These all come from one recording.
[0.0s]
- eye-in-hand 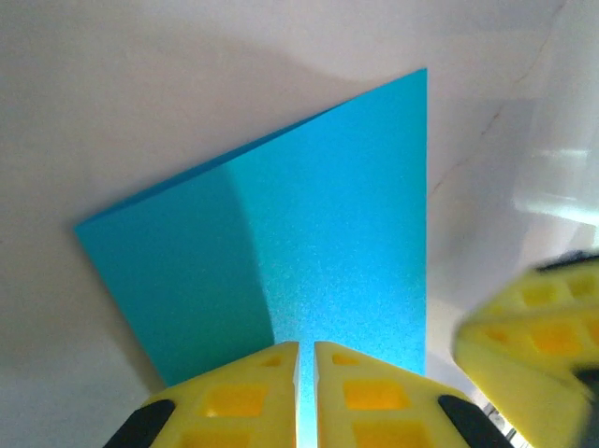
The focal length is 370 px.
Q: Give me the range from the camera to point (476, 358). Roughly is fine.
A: approximately 11 cm
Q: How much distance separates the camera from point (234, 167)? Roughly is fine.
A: approximately 7 cm
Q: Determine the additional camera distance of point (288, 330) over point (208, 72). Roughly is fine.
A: approximately 4 cm
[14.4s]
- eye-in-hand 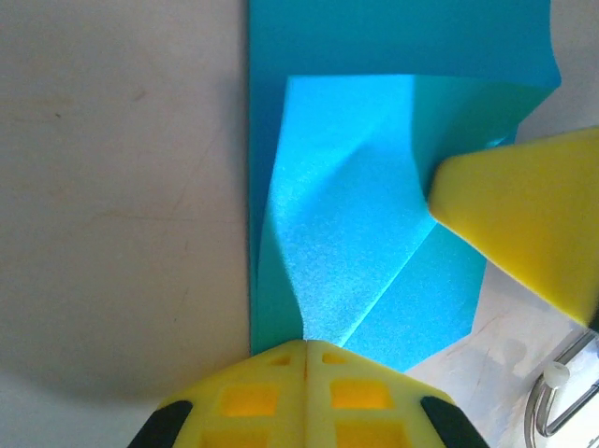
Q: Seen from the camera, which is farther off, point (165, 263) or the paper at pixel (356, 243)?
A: the paper at pixel (356, 243)
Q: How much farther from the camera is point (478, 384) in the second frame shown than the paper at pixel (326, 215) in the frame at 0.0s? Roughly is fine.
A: 7 cm
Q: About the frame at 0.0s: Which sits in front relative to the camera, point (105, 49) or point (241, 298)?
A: point (105, 49)
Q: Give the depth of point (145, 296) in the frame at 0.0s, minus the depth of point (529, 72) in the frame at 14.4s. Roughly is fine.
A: -4 cm
